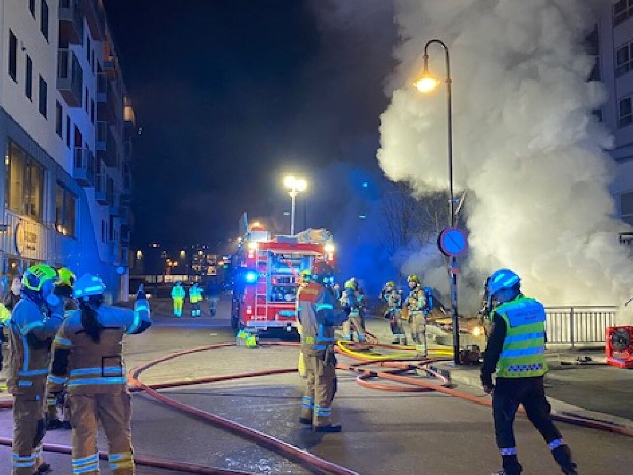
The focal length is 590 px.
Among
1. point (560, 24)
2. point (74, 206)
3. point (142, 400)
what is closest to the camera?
point (142, 400)

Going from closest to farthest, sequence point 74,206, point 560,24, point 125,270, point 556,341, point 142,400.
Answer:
point 142,400 → point 556,341 → point 560,24 → point 74,206 → point 125,270

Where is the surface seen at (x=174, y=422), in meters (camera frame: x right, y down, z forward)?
(-1.58, 2.06, 6.55)

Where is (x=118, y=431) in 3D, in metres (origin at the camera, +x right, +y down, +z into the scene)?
(-1.48, 1.45, 4.39)

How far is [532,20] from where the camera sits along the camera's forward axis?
15790 mm

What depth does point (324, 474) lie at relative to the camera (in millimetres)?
4789

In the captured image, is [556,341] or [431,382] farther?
[556,341]

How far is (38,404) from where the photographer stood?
15.7 feet

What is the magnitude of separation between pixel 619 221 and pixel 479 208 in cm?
364

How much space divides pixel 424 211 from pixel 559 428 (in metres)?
20.5

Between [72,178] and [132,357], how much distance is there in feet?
47.3

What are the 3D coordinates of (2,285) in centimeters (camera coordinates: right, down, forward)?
(-738, 114, 1382)

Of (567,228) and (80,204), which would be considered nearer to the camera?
(567,228)

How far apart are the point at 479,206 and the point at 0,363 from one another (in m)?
13.4

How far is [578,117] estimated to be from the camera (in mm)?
15273

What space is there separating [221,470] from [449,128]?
8.20 meters

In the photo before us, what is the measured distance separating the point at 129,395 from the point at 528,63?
14.7 m

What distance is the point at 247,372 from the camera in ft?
32.0

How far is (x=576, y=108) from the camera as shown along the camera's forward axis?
1523 cm

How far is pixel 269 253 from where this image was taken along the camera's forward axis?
48.4 ft

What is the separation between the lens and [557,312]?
13310 mm

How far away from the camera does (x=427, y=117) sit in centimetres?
1748

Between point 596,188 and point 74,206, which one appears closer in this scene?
point 596,188
